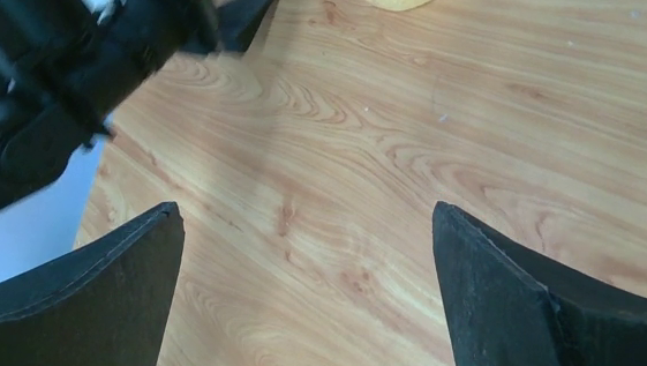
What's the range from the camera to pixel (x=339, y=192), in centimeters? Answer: 39.8
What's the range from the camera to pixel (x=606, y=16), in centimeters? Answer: 29.2
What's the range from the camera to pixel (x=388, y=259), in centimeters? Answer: 36.7
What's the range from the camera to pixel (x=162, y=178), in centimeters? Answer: 54.2
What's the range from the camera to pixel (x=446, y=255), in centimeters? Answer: 13.2
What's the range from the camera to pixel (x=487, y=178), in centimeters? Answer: 32.8
